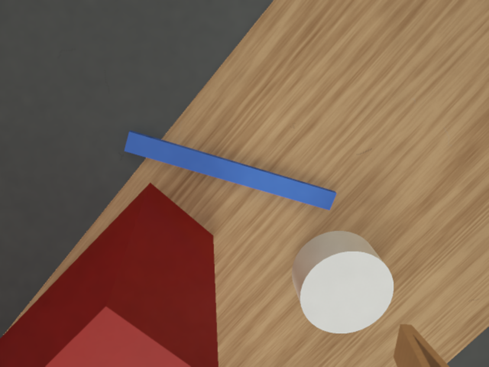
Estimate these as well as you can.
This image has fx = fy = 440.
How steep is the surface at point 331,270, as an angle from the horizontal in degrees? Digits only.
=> 0
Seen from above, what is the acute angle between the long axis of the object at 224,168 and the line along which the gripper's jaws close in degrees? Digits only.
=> 18
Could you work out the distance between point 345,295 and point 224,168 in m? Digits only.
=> 0.093
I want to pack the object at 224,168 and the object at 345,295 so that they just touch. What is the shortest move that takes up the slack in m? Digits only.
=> 0.015
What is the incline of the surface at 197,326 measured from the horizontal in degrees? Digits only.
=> 90
